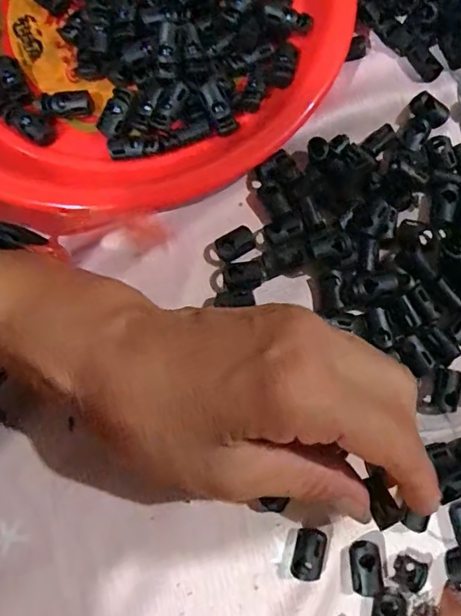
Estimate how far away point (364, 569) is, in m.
0.217
